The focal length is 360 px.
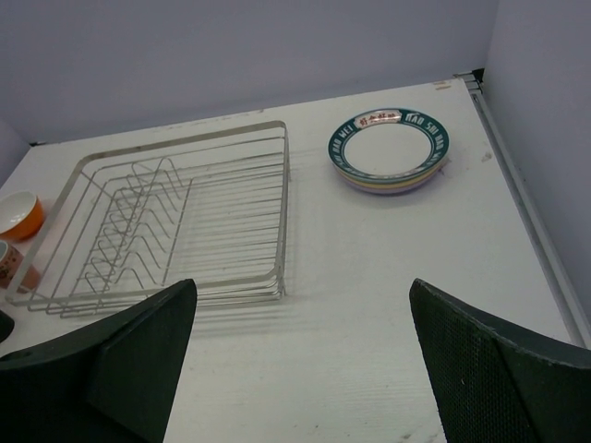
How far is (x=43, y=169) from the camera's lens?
879mm

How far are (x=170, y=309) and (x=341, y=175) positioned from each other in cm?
56.5

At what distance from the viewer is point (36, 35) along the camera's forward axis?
76.4 cm

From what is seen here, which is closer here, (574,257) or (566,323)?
(566,323)

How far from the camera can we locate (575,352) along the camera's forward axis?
2.84 inches

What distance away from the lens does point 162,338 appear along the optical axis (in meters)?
0.113

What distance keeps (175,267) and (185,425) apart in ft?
0.818

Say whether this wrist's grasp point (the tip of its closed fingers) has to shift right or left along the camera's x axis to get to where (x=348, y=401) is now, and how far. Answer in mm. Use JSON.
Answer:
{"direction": "right", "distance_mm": 56}

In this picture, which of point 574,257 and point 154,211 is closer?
point 574,257

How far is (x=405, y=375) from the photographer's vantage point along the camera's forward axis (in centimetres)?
43.8

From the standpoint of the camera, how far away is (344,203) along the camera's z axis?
2.029 ft

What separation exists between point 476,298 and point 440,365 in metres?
0.413

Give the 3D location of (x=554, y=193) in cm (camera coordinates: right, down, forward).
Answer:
(36.4, -4.9, 51.9)

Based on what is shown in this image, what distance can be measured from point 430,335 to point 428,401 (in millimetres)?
354

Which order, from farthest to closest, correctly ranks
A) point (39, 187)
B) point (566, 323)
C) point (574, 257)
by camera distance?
1. point (39, 187)
2. point (574, 257)
3. point (566, 323)

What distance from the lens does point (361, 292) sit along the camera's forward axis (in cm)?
51.4

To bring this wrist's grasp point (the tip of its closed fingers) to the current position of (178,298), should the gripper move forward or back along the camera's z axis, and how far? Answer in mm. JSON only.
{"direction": "back", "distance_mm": 22}

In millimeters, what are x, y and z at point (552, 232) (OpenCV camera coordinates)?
(363, 7, 522)

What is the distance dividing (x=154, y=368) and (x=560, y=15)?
2.123 ft

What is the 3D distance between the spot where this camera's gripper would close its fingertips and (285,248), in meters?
0.438

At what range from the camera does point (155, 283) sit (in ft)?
1.956

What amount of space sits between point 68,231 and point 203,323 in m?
0.397

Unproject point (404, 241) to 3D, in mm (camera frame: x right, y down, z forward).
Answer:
(155, 21, 551)

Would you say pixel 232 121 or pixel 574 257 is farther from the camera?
pixel 232 121

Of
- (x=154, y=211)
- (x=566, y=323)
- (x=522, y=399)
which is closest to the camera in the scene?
(x=522, y=399)

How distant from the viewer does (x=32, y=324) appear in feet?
1.966

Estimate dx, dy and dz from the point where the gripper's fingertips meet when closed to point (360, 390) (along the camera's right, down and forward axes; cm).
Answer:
(7.1, 18.0, 28.8)
